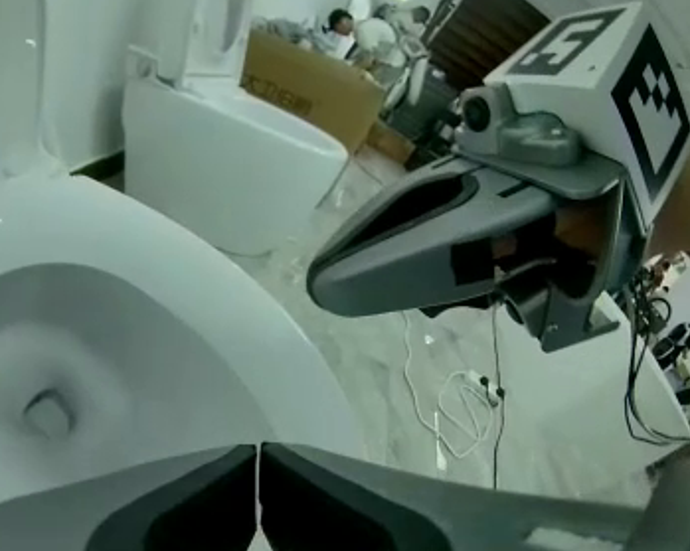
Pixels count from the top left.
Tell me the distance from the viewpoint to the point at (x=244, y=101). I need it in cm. 85.7
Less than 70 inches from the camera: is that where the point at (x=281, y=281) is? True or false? true
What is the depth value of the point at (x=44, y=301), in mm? 206
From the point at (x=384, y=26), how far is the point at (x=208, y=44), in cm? 224.3
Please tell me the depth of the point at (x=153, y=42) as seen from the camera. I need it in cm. 54.5
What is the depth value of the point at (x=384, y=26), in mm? 2190
